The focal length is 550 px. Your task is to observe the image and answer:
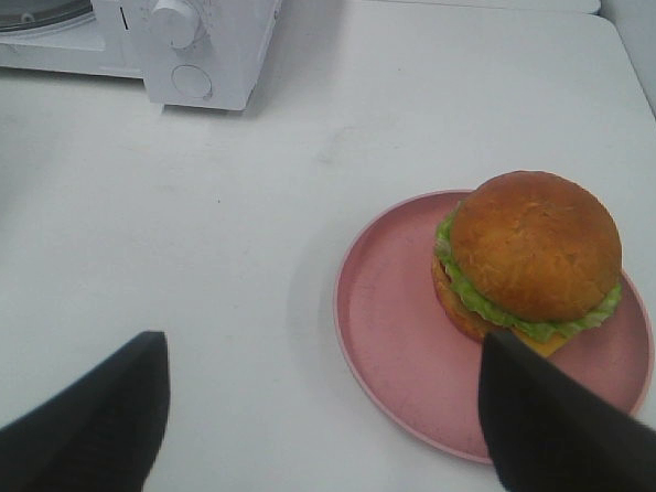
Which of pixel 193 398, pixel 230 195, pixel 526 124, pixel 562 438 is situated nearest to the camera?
pixel 562 438

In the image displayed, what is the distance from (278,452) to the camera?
337 mm

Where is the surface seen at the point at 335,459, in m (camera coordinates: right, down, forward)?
(0.005, 0.127, 0.335)

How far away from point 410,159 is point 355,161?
0.050 m

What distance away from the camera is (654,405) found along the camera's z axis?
0.359 m

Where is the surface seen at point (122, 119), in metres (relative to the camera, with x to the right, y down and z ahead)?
(-0.196, -0.121, 0.525)

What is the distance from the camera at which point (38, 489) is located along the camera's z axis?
0.215 feet

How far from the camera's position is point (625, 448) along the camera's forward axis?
0.078 m

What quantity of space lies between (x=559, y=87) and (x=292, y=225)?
324mm

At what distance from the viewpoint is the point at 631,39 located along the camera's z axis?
60.0cm

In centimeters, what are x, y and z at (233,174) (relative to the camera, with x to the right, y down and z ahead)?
(-8.3, -6.2, 48.1)

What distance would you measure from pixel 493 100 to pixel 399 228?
21.2 centimetres

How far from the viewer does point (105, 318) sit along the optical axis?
1.289 feet

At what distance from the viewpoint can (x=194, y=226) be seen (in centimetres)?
44.4

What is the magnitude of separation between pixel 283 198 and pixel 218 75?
126mm

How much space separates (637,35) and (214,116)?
1.493 ft

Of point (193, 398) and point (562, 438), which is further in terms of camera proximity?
point (193, 398)

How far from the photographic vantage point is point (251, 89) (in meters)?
0.555

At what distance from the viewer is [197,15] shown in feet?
1.431

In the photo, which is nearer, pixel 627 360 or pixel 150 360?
pixel 150 360

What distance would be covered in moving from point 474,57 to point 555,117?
117 millimetres

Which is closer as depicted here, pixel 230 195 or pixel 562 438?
pixel 562 438

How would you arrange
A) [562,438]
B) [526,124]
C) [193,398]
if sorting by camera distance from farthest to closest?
[526,124]
[193,398]
[562,438]
